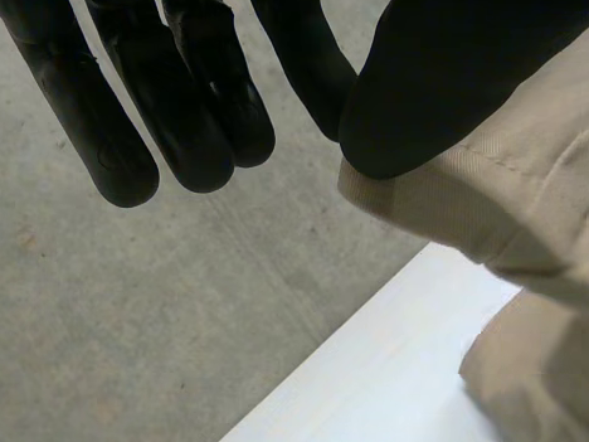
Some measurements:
Q: What's the depth to the spot at column 157, row 441?
A: 71.8 centimetres
Q: If I'm looking through this camera, how far away is the spot at column 81, row 304?
A: 68.4 centimetres
Q: From where this photo was taken, how far away is the spot at column 25, row 407?
A: 65.4 centimetres
Q: Tell me the distance between the camera and the spot at column 9, row 83.
A: 65.7 centimetres
Q: What's the camera's distance to the spot at column 201, row 372?
A: 74.4 centimetres
Q: camera distance: the spot at column 23, row 164 less than the spot at column 477, row 412?
A: no
Q: How distant is the spot at column 157, row 441 from the spot at column 23, row 164?
A: 44.1 centimetres
Q: If you stretched a string from the spot at column 477, row 412 straight to the spot at column 81, row 304, how long would it be?
A: 51.8 centimetres
